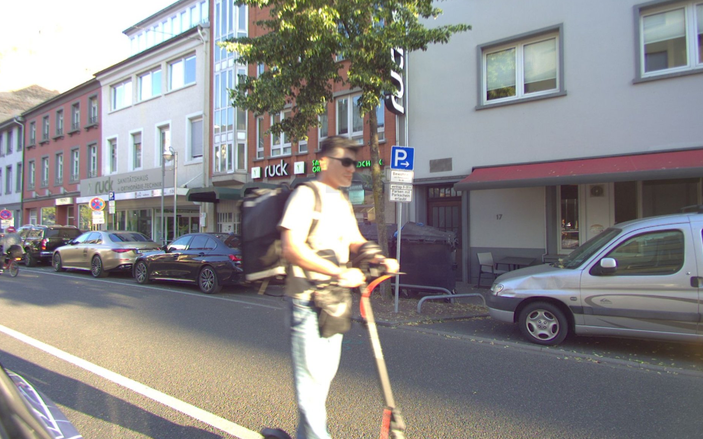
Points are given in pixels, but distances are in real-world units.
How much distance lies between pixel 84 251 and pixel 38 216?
18.9m

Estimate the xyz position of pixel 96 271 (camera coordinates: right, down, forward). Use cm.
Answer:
(-805, 159, 1182)

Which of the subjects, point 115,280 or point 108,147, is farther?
point 108,147

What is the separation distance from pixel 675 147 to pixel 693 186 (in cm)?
85

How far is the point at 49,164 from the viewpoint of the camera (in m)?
25.1

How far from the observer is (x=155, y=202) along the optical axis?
56.7ft

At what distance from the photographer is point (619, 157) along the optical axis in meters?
8.18

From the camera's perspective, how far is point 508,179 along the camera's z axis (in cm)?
784

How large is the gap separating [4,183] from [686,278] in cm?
4060

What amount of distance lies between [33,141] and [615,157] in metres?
34.9

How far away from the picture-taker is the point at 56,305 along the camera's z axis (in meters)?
7.17

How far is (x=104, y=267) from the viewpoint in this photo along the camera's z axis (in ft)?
38.0

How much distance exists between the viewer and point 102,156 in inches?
830

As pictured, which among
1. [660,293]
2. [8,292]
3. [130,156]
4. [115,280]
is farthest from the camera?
[130,156]

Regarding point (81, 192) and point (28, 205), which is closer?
point (81, 192)

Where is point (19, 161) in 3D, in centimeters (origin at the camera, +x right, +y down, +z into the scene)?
(-2500, -424, 2811)

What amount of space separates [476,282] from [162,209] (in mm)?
15048

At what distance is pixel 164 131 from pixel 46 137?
14.4m

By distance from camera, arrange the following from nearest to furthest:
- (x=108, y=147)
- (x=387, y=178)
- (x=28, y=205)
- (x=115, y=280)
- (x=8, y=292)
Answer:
(x=387, y=178) → (x=8, y=292) → (x=115, y=280) → (x=108, y=147) → (x=28, y=205)

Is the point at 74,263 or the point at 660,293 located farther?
the point at 74,263

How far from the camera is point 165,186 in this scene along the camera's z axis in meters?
15.6

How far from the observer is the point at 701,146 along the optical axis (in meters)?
7.64

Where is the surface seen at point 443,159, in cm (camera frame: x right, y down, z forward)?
(257, -164, 1060)
